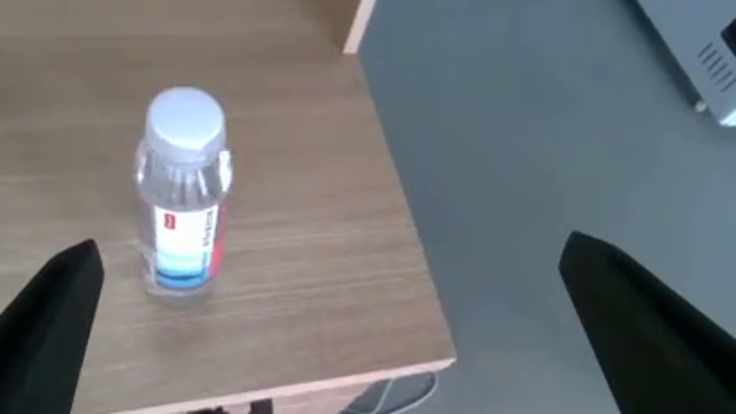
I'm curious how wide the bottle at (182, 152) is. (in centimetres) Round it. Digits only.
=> 5
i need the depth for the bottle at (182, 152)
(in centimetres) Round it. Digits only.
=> 32
